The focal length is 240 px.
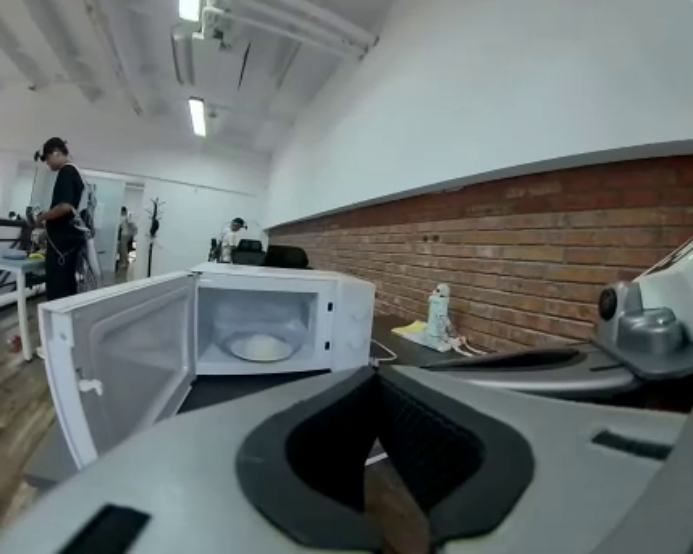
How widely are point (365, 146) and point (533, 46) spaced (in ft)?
3.666

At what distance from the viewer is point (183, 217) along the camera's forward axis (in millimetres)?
4092

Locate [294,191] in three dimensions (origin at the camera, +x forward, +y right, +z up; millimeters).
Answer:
(2854, -644, 1033)

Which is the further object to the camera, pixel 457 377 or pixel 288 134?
pixel 288 134

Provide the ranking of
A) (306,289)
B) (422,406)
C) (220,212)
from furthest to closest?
(220,212) → (306,289) → (422,406)

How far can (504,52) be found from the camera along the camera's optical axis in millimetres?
593

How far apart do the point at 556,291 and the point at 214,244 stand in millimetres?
4674

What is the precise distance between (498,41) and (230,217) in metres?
4.888

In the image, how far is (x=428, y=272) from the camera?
3.839 feet

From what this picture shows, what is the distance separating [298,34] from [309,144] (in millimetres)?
1227

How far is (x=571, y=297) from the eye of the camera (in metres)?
0.604

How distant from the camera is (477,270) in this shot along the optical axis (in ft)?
3.044

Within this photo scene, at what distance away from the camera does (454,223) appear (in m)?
1.026

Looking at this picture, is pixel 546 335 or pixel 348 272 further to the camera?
pixel 348 272

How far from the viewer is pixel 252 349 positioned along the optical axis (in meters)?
0.585

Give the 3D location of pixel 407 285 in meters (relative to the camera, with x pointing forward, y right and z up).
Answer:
(1.299, 0.330, -0.047)

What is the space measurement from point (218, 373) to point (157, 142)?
5.194 meters

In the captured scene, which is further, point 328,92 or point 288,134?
point 288,134

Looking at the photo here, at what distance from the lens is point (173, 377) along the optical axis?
41.4 centimetres

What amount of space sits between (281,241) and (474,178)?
3414 millimetres

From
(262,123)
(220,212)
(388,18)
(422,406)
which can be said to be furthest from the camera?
(220,212)

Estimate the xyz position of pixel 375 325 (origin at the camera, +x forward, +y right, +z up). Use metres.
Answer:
(1.154, 0.135, -0.232)

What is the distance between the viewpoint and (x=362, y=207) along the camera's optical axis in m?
1.726
